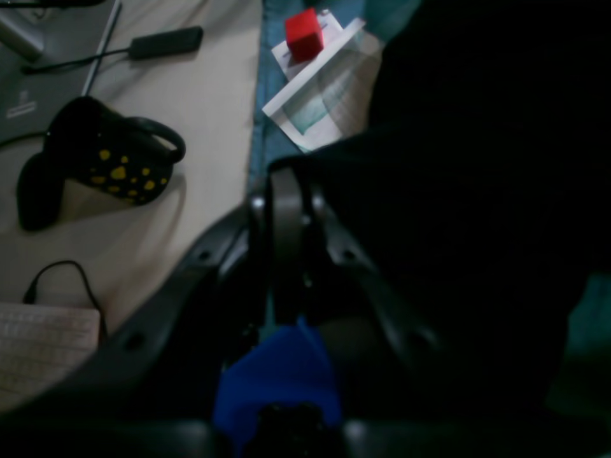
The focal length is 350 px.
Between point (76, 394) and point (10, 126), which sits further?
point (10, 126)

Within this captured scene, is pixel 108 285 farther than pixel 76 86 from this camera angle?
No

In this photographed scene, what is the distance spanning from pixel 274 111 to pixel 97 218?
0.267 m

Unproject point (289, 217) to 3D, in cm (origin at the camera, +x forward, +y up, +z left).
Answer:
(9.9, 0.3, 0.5)

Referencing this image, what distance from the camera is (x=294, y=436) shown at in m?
0.207

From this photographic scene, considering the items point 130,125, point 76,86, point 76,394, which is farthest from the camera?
point 76,86

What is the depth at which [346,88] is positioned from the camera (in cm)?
33.0

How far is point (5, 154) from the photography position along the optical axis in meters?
0.540

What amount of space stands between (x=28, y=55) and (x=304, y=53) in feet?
1.806

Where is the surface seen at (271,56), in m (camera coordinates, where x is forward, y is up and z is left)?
(0.374, 0.187, 0.037)

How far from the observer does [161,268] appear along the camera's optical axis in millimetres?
358

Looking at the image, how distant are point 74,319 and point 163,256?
0.383 ft

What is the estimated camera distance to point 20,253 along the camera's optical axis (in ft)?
1.540

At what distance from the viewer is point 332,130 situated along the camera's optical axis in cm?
32.3

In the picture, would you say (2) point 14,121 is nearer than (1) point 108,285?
No

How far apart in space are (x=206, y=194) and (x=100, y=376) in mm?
320

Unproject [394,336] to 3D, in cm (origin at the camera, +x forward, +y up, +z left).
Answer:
(6.5, -2.0, -1.6)

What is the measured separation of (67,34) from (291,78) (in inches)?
18.63

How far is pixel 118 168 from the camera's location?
0.326 meters

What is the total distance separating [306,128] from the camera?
1.098 ft

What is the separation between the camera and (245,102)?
0.376 meters

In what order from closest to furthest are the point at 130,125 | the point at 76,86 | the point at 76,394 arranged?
1. the point at 76,394
2. the point at 130,125
3. the point at 76,86

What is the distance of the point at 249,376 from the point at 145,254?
0.202 meters
